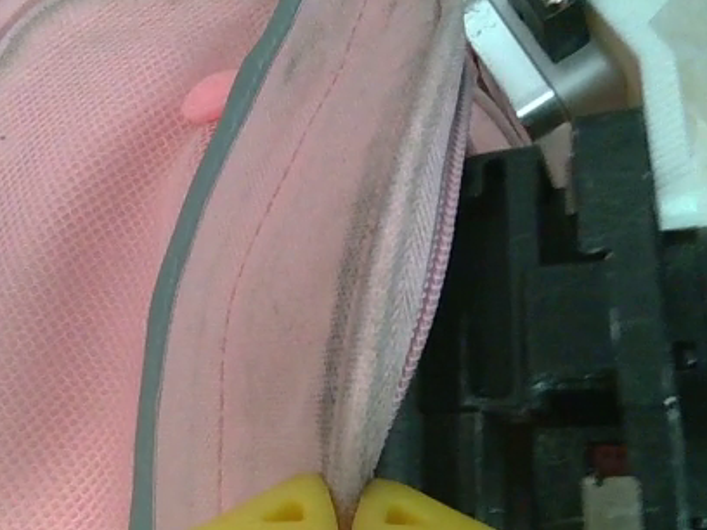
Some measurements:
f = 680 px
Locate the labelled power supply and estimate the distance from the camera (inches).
I can't answer that: there isn't a labelled power supply in the photo.

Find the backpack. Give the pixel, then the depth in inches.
<108, 298>, 6 inches

